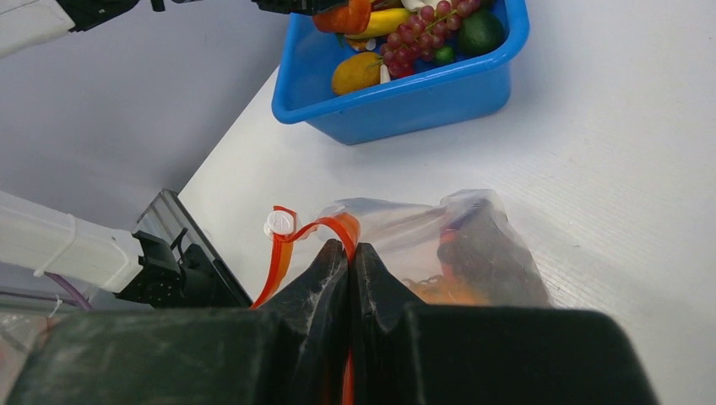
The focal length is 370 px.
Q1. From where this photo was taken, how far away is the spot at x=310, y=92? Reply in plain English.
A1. Maybe 0.530m.

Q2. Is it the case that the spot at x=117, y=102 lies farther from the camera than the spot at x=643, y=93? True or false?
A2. true

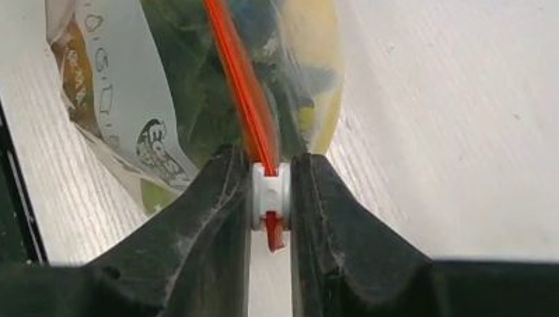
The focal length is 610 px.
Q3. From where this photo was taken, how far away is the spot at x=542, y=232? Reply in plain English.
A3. Maybe 0.375m.

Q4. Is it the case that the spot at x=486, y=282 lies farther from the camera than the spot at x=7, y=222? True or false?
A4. false

